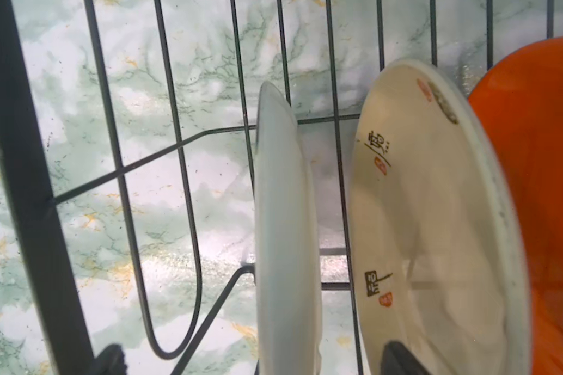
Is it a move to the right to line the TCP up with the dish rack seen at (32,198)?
no

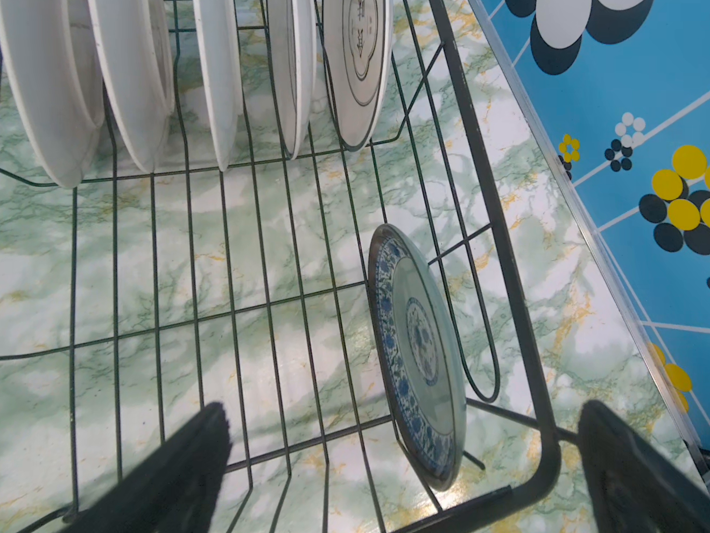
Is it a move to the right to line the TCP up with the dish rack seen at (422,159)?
yes

